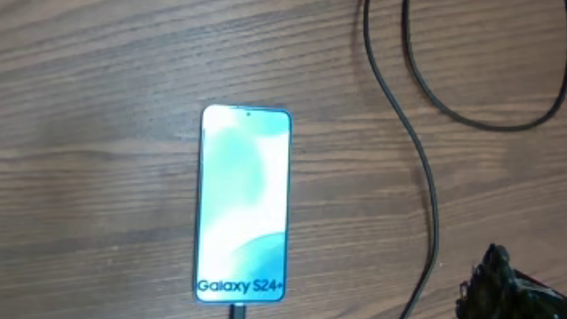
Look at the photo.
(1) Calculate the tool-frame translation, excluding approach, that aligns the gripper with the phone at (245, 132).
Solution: right 1.3 centimeters / down 14.0 centimeters
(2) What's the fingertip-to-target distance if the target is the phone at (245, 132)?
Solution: 33.7 centimeters
